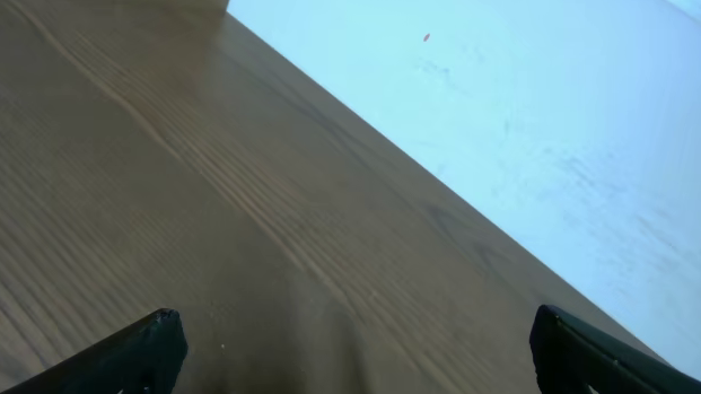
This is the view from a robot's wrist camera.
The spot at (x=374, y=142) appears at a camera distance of 59.9 cm.
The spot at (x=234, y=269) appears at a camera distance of 30.2 cm.
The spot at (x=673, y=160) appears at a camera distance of 46.7 cm.
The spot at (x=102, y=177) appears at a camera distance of 30.2 cm.
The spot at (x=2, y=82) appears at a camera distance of 32.0 cm.
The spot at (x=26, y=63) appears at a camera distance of 35.0 cm.
